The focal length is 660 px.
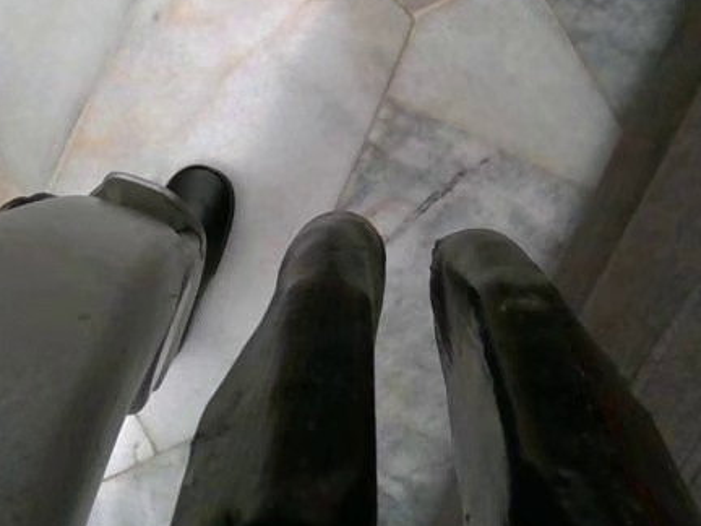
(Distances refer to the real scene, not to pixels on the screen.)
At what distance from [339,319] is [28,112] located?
61.6 centimetres

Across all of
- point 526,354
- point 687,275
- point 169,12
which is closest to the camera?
point 526,354

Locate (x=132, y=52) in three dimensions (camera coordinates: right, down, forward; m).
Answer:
(-0.202, -0.194, 0.590)

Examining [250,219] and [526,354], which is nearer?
[526,354]

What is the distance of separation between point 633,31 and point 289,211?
39.1cm

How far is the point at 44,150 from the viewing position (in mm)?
598

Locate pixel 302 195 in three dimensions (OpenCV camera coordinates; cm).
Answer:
(-4.6, -6.5, 62.5)

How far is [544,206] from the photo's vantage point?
0.667 meters

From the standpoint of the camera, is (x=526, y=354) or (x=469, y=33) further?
(x=469, y=33)

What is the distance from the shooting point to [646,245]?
15.56 inches

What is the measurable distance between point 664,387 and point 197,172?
43.3 cm

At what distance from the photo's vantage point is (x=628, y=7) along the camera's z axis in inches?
24.78

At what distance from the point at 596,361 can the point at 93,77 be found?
0.613m

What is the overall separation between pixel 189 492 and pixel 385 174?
58.6cm

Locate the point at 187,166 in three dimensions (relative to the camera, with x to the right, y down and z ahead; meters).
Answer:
(-0.153, -0.091, 0.609)

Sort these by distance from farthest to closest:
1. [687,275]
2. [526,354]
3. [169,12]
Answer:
[169,12] → [687,275] → [526,354]

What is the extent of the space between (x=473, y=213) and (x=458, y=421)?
586 millimetres

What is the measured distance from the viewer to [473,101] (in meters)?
0.633

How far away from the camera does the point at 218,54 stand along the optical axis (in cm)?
59.8

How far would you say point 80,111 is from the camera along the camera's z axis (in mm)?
595

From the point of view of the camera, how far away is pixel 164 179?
61.2 centimetres

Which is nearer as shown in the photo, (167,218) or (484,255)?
(484,255)

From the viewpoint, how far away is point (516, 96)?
2.080 ft
